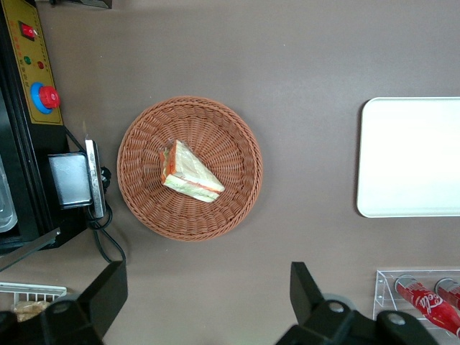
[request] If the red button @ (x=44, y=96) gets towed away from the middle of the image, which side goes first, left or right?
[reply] left
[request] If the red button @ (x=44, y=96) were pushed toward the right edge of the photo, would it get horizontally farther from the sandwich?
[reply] no
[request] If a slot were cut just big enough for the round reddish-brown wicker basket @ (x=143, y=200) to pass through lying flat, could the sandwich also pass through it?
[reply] yes
